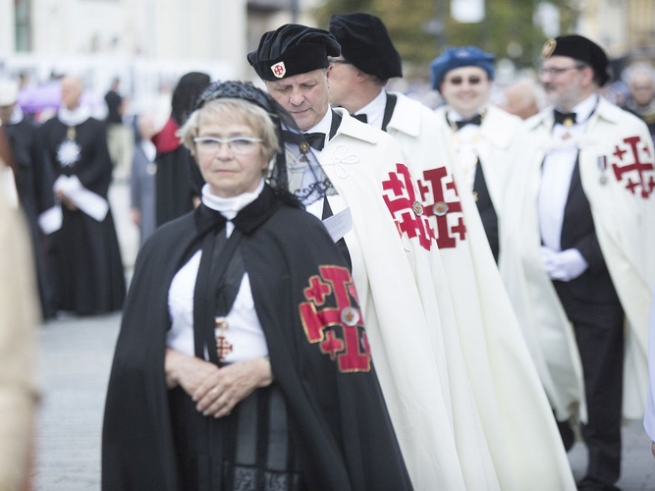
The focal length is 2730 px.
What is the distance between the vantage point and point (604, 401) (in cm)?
1335

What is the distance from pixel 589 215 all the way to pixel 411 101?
6.97 feet

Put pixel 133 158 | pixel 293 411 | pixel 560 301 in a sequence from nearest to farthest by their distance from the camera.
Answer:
pixel 293 411
pixel 560 301
pixel 133 158

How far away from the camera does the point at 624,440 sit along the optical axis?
15.4 m

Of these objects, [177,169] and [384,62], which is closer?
[384,62]

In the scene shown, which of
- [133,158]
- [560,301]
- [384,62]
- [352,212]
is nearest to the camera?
[352,212]

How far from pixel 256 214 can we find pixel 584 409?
623cm

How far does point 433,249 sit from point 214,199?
279 cm

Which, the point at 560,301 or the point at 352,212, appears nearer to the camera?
the point at 352,212

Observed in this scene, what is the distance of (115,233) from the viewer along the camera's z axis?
25853 mm

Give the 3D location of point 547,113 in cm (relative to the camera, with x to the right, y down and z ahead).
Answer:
(114, -68, 1414)

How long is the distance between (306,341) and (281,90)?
249cm

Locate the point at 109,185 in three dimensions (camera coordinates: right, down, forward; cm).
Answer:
(-207, -57, 2592)

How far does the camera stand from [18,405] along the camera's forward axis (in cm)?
463

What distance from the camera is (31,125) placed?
2412 cm

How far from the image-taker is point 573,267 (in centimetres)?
1340

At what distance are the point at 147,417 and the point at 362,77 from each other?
4.29 meters

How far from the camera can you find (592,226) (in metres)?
13.4

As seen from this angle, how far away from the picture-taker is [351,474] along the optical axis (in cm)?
734

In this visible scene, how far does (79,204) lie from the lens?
25259mm

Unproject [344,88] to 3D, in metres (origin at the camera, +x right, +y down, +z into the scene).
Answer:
(0.07, -0.65, 11.40)

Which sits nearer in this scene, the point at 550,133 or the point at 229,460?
the point at 229,460

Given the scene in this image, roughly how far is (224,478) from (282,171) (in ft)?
2.96
